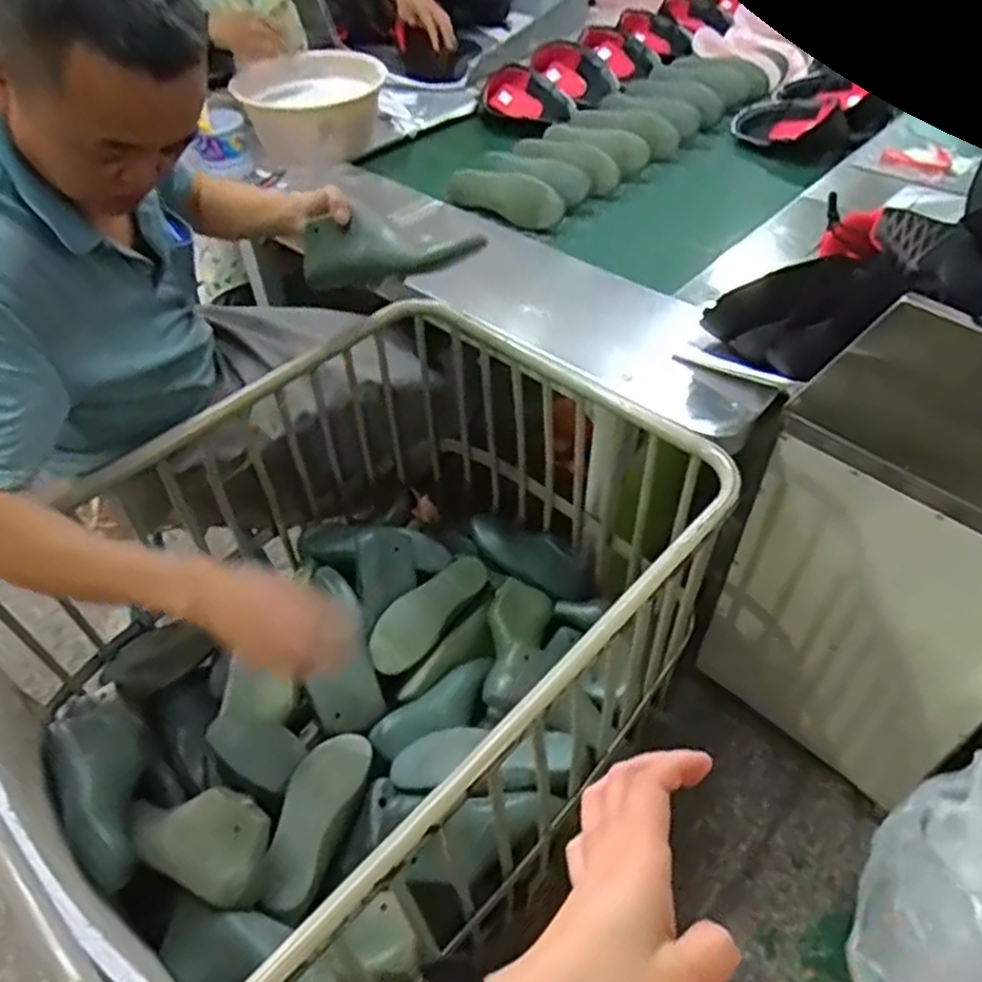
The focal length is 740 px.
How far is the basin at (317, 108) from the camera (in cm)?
146.6
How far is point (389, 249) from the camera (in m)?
0.932
